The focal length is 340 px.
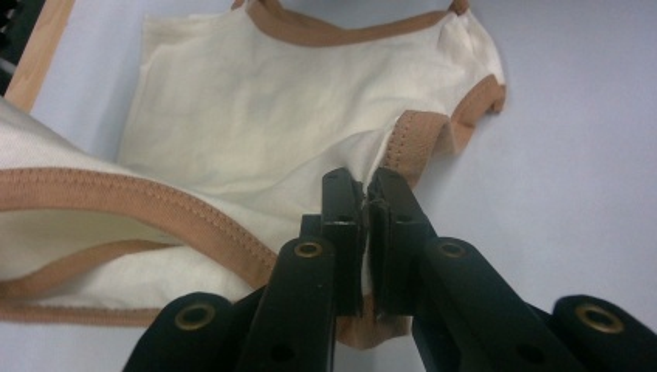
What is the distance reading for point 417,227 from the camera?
3.05 inches

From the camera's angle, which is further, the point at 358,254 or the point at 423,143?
the point at 423,143

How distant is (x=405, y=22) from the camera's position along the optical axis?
0.635ft

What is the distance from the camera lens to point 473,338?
5.0cm

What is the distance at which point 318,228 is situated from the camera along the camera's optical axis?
8.9 cm

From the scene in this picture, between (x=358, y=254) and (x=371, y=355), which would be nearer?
(x=358, y=254)

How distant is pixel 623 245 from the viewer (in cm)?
12.9

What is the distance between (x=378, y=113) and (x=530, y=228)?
90 mm

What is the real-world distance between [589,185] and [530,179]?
22 mm

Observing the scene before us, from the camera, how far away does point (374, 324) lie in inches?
3.60

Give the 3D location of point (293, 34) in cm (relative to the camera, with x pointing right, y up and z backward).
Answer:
(-2.3, 9.9, -21.9)

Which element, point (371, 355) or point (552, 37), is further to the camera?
point (552, 37)

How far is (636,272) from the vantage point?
0.125 meters

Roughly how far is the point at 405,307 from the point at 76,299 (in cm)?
16.5

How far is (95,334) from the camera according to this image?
0.647ft

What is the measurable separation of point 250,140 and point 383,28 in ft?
0.339

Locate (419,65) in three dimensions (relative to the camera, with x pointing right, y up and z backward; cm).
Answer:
(4.9, 6.5, -18.2)

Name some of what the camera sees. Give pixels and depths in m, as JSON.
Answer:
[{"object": "garment", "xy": [256, 101], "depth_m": 0.213}, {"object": "table", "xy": [574, 155], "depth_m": 0.145}]
